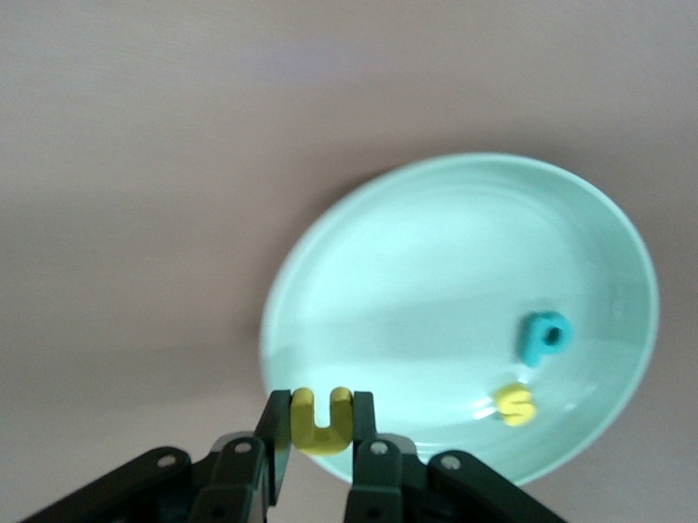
Find the distance between the green plate at 436,251 and the spot at 665,482. Report lengths in centimetres. Reply in plain English. -> 24.4 centimeters or so.
So which is further, the green plate at 436,251 or the spot at 665,482? Reply in plain English. -> The spot at 665,482 lies farther out.
Calculate the distance from the spot at 193,319 to the spot at 152,203. Report lengths in centimetres. Reply in plain English. -> The distance is about 6.5 centimeters.
At what distance from the camera does the spot at 193,319 appear? Report lengths in centimetres. Reply in plain English. -> It's roughly 22.7 centimeters from the lens.
Depth to the spot at 243,245, please. Report lengths in centimetres. Reply in plain English. -> Its depth is about 21.4 centimeters.
Report the depth value at the spot at 46,165. Report lengths in centimetres. Reply in plain English. -> I'd estimate 19.5 centimeters.
